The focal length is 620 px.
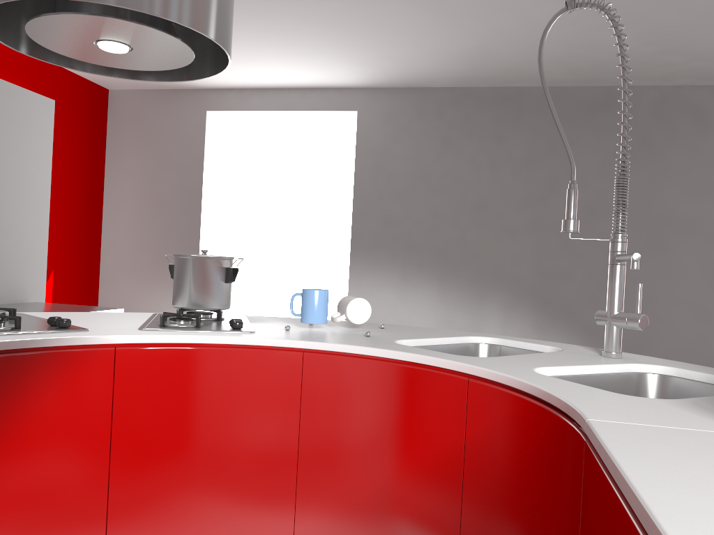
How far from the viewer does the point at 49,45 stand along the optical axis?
1.75 m

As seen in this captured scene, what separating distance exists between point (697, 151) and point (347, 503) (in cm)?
445

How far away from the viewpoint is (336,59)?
15.2 feet

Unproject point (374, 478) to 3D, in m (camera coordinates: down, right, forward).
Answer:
(0.51, 0.04, 1.49)

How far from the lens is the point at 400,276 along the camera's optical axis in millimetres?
5240

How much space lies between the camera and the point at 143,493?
152 cm

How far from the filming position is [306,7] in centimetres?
370

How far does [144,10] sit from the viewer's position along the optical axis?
146cm

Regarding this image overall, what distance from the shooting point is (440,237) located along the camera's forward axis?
517 cm

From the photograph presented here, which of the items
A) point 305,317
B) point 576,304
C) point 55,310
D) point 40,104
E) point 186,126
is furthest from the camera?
point 186,126

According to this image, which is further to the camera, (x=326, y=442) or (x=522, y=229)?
(x=522, y=229)

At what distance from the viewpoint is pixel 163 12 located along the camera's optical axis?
149cm

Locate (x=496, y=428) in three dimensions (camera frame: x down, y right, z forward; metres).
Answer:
(0.32, 0.28, 1.23)

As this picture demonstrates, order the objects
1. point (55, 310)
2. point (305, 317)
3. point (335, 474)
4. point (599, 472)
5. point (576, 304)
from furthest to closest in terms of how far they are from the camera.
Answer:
point (576, 304) > point (55, 310) > point (305, 317) > point (335, 474) > point (599, 472)

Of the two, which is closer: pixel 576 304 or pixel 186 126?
pixel 576 304

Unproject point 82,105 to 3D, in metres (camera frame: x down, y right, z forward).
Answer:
(-1.43, -2.42, 5.46)

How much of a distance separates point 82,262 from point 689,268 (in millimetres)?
5107

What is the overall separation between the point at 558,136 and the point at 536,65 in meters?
0.70

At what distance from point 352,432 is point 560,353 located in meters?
0.56

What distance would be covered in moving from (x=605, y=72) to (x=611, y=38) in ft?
2.24

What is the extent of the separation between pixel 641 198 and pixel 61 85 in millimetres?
4822

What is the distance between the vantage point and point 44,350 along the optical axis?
1.38m

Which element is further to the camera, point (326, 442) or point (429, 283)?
point (429, 283)
